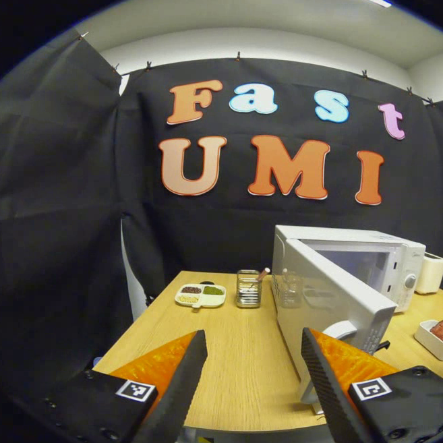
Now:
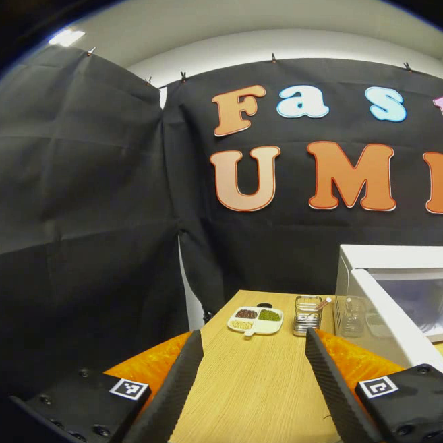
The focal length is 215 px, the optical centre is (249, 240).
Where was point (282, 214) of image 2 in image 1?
[222, 199]
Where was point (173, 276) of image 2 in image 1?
[115, 257]
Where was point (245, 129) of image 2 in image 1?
[196, 119]
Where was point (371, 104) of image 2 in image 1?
[318, 105]
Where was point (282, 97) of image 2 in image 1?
[237, 93]
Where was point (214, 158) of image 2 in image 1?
[162, 144]
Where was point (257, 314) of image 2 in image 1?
[201, 290]
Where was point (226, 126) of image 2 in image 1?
[179, 115]
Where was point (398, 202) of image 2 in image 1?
[329, 192]
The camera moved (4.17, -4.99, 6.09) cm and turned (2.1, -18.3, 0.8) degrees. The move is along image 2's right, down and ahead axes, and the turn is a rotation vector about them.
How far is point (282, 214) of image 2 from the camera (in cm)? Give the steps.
Match in image 1: (222, 199)
Lens distortion: too large to triangulate
Estimated depth: about 87.3 cm
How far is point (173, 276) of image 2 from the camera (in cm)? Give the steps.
Match in image 1: (115, 257)
Lens distortion: too large to triangulate
Estimated depth: about 100.6 cm
